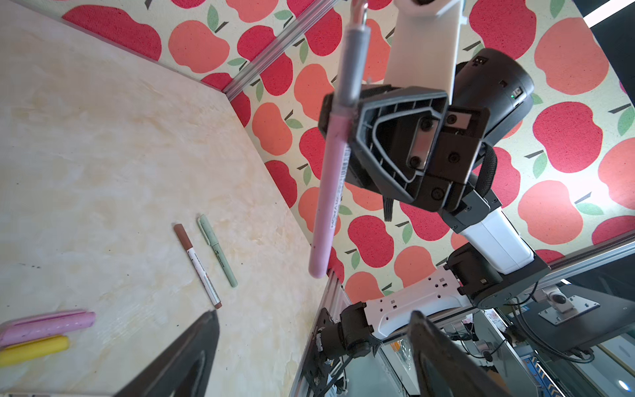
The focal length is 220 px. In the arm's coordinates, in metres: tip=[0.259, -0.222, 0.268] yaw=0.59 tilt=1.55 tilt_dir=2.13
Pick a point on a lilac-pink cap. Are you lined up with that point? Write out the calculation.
Lilac-pink cap: at (51, 323)
Spot straight below the gripper: below the image
Gap right in the image: about -0.061 m
Gap up in the image: about 0.067 m
Image right, in the arm's axes = (cos(yaw), sin(yaw)) = (cos(0.59), sin(0.59)) = (0.831, 0.556)
Image up, in the arm's axes = (-sin(yaw), cos(yaw)) = (-0.556, 0.831)
Move = gap right * image right + gap up * image up = -0.061 * (0.831, 0.556) + 0.067 * (-0.556, 0.831) = (-0.088, 0.022) m
Goal = tip + move = (0.259, -0.222) + (-0.088, 0.022) = (0.171, -0.200) m
Distance to move = sqrt((-0.088)^2 + 0.022^2) = 0.091 m
Lined up (within 0.02 m)? 0.091 >= 0.02, so no
